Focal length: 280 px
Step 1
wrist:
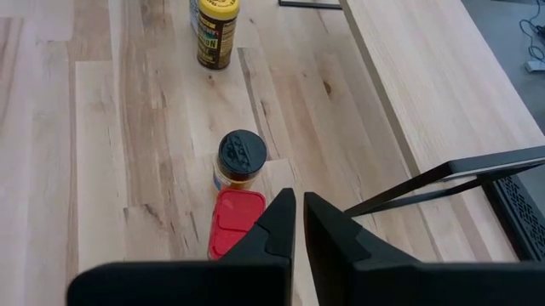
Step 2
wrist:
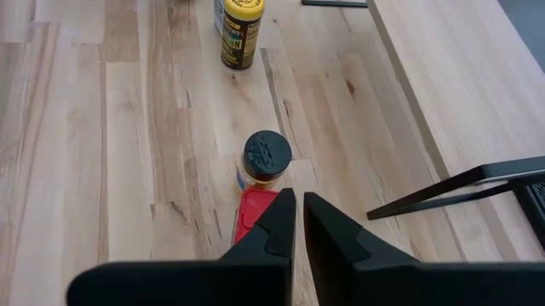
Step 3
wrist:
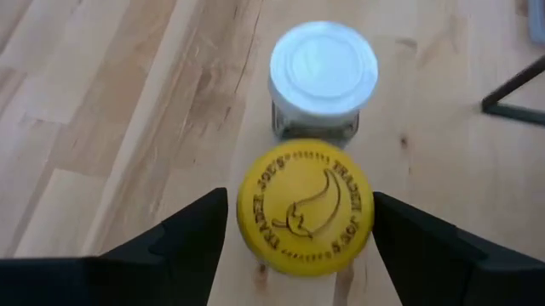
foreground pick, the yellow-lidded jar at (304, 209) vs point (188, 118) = The yellow-lidded jar at (304, 209).
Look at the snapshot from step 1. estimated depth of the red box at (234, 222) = 25.6 centimetres.
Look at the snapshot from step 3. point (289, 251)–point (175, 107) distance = 17.5 centimetres.
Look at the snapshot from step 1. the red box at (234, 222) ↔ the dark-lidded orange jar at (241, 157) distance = 6.1 centimetres.
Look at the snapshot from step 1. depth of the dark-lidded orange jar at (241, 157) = 25.1 centimetres.
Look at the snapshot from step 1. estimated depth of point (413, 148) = 26.1 centimetres.
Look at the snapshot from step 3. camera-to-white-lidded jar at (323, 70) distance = 11.2 centimetres.
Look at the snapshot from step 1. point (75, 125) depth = 33.3 centimetres.
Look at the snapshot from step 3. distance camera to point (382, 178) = 20.9 centimetres.
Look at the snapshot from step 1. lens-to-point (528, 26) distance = 232.3 centimetres.
